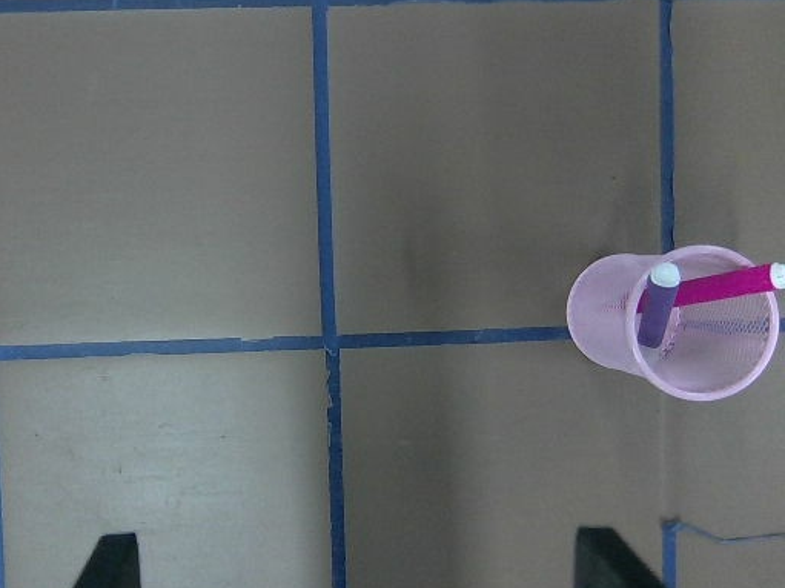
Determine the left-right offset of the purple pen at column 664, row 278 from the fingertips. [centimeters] 19.0 centimeters to the right to line up with the purple pen at column 664, row 278.
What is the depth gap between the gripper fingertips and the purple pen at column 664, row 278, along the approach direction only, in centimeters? It's 24.3 centimeters.
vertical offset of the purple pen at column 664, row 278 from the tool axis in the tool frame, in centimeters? Nudge it 3.7 centimeters up.
